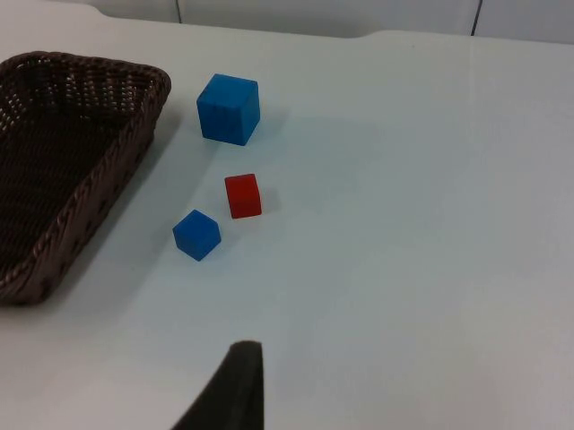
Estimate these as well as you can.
Treating the picture as a map oriented with south at the top, which is further south: the red block near (242,194) or the large blue block near (230,109)?
The large blue block.

If both were equally far from the lens, would the large blue block near (230,109) block less of the view behind it than the red block near (242,194)?
No.

If this photo were placed immediately to the right of another photo, would the wicker basket near (62,162) be closer to the join than to this photo's outer edge?
Yes.

